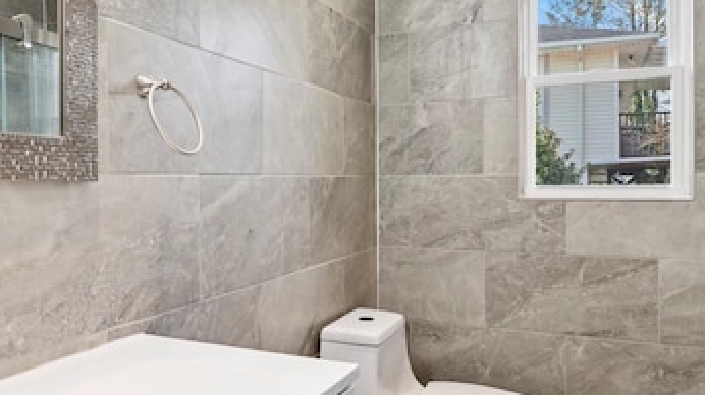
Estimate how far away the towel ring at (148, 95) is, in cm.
135.2
